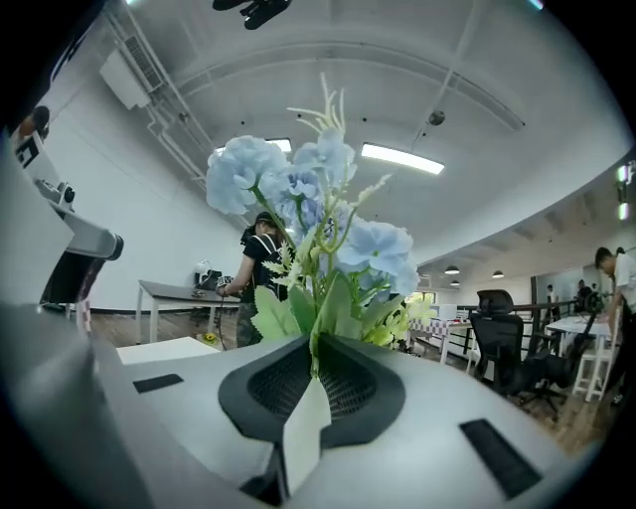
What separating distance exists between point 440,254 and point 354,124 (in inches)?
133.96

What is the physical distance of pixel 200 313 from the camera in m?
2.936

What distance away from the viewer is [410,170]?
8.703 feet

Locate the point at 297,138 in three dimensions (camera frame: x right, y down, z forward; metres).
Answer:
(-0.401, -2.287, 2.405)

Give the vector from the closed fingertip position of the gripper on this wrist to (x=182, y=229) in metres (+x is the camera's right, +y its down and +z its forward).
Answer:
(-2.959, -0.682, 2.455)

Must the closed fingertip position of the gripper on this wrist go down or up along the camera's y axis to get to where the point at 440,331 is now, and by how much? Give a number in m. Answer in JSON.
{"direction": "down", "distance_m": 0.949}

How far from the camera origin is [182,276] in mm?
2676

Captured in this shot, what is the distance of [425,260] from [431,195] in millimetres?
1783

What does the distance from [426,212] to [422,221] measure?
12.17 inches

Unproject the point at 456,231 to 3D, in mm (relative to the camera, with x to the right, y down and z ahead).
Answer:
(3029, -590, 2565)

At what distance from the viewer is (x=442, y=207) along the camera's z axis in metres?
3.006

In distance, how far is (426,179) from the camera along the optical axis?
107.50 inches

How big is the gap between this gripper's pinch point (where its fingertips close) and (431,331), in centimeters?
255.9

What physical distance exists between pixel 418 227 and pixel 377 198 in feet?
5.471

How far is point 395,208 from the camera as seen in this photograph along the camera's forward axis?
4114 millimetres

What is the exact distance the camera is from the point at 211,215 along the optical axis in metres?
3.361

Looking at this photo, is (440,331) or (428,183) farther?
(428,183)

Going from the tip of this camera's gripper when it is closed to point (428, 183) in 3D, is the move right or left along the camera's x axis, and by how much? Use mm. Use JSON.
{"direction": "right", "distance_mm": 2582}

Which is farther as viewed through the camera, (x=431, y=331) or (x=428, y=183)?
(x=428, y=183)

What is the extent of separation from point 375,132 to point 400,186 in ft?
5.234

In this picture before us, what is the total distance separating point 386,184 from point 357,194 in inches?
32.99

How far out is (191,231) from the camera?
281.8 cm

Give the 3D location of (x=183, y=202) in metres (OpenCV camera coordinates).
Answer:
(-2.903, -1.197, 2.451)

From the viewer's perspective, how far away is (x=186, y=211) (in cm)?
258.0

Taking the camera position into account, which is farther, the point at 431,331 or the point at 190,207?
the point at 190,207
